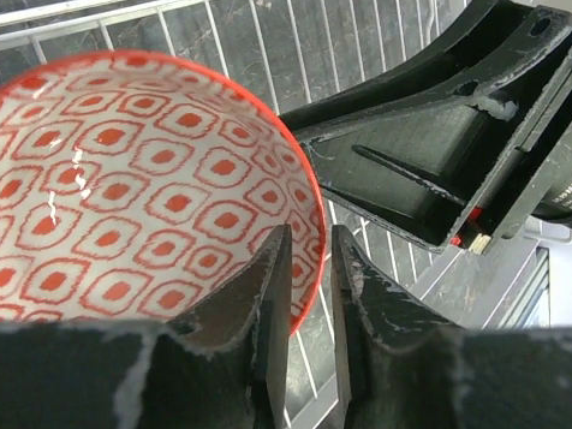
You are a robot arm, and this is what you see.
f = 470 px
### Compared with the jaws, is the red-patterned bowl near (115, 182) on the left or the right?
left

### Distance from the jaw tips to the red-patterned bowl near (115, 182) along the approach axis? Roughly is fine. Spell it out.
three centimetres

